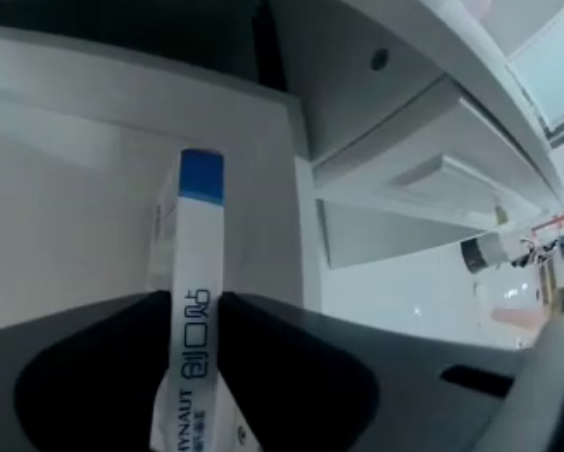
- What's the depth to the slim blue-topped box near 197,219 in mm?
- About 101 millimeters.
